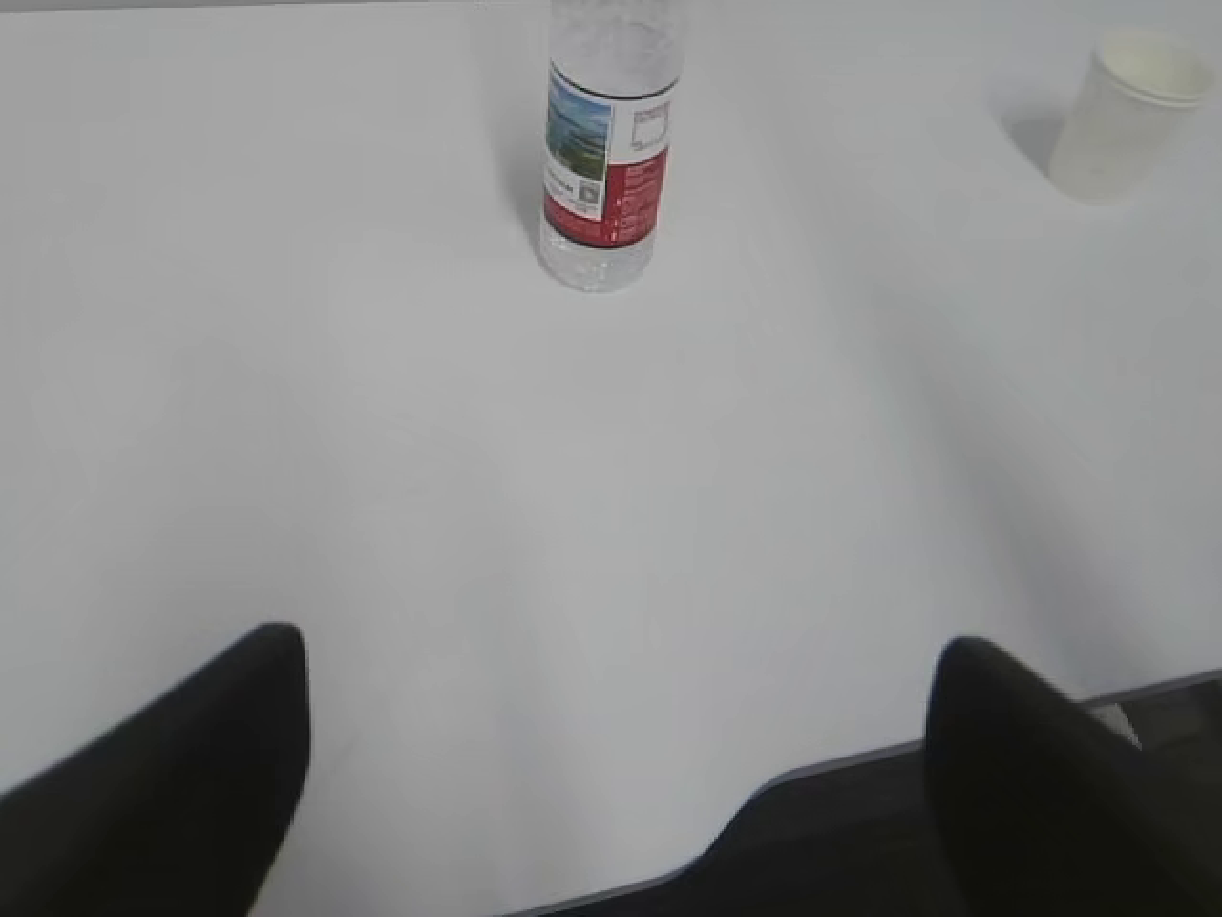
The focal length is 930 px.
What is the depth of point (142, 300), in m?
0.471
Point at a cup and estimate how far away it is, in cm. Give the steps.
Location: (1129, 117)
Opposite edges: (1079, 95), (1167, 139)
Apparent size = √((1167 − 1079)² + (139 − 95)²) = 98 px
Actual size ≈ 5.8 cm
Distance from the camera = focal length × actual size / apparent size = 930 × 5.8 / 98 = 55.0 cm
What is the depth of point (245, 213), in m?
0.519
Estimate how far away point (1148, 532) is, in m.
0.440
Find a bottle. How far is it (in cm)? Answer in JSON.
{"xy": [608, 163], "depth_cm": 45.2}
